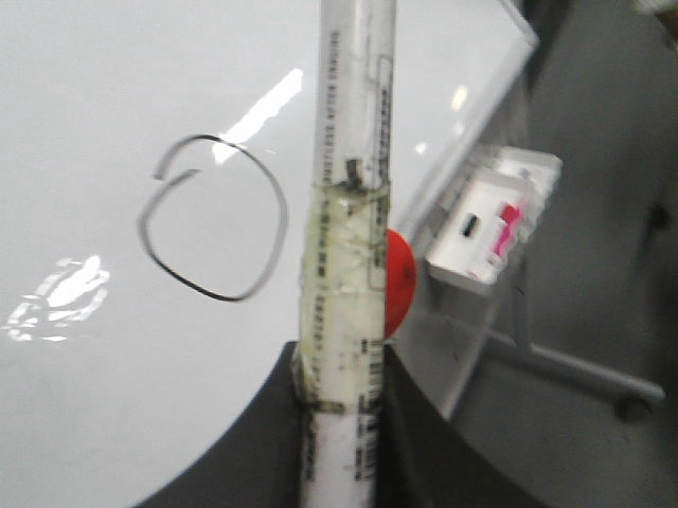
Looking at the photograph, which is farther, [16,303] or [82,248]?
[82,248]

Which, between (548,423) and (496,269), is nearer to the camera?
(496,269)

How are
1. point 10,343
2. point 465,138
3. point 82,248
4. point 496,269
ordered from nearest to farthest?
point 10,343
point 82,248
point 465,138
point 496,269

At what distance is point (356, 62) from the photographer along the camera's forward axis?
0.299 feet

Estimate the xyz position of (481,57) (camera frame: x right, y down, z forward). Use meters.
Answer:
(0.180, -0.223, 0.667)

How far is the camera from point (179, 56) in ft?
1.383

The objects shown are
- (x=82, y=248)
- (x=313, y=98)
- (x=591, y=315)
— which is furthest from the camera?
(x=591, y=315)

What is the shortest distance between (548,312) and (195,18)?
1229 millimetres

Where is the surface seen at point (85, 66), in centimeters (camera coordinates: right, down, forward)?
(-18.2, -11.9, 37.6)

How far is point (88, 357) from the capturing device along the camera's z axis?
338mm

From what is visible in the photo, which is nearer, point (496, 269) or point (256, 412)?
point (256, 412)

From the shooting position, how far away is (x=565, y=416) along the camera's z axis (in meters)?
1.182

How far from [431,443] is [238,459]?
27 millimetres

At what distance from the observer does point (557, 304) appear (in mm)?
1404

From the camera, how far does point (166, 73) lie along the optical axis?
0.412m

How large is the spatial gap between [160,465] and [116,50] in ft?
0.974

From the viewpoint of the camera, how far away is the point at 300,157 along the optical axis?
468mm

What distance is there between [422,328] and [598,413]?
0.715m

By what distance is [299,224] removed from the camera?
45.2 cm

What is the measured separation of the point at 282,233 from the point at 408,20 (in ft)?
1.036

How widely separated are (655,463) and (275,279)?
104.8cm

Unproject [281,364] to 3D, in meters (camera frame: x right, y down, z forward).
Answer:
(-0.011, 0.025, 0.101)

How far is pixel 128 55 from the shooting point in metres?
0.397
